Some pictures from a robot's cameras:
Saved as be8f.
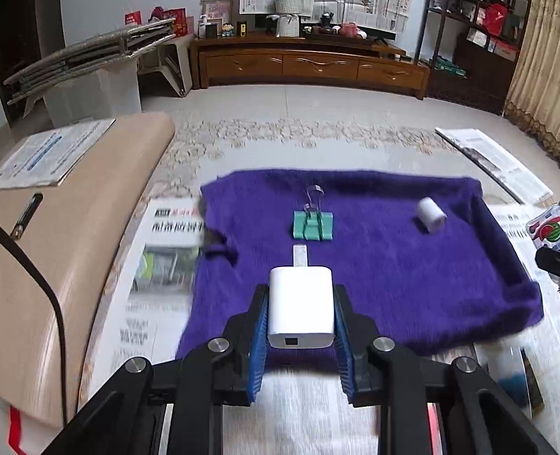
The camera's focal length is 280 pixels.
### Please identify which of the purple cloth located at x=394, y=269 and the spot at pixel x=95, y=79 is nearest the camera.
Should be the purple cloth located at x=394, y=269.

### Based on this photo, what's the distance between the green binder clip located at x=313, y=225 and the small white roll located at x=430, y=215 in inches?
Approximately 5.5 inches.

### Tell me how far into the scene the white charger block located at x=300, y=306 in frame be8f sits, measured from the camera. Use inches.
Close to 4.0 inches.

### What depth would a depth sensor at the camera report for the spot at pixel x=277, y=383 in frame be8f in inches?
About 7.6 inches from the camera.

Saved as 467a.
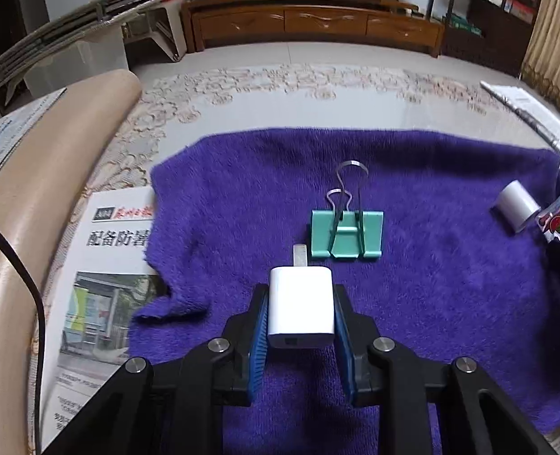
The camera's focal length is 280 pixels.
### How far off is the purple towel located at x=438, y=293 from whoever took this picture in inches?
5.5 inches or so.

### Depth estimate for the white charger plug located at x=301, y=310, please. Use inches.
I'd say 3.9 inches.

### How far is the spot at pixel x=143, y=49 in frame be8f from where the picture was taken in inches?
Depth: 37.9 inches.

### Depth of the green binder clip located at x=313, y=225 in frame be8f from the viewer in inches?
Its depth is about 11.4 inches.

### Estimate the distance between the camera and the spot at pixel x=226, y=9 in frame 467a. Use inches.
Its depth is about 53.1 inches.

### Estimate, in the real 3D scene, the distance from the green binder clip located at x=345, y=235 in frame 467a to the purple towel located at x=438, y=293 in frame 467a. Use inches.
That's roughly 2.6 inches.

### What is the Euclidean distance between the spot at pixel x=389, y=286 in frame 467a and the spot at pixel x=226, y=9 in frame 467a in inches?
Just about 75.6 inches.

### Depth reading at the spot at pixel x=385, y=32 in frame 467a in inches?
About 57.6 inches from the camera.

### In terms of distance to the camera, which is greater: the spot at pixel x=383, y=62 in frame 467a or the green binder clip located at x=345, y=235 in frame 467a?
That's the spot at pixel x=383, y=62 in frame 467a.

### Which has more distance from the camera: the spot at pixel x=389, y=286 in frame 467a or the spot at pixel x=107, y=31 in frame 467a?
It's the spot at pixel x=107, y=31 in frame 467a.

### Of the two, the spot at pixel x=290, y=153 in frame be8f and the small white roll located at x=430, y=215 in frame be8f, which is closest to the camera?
The small white roll located at x=430, y=215 in frame be8f sits closer.

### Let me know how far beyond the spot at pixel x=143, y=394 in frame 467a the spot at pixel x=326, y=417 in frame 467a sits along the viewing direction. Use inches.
Just about 1.9 inches.

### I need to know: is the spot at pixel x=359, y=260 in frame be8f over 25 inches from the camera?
No

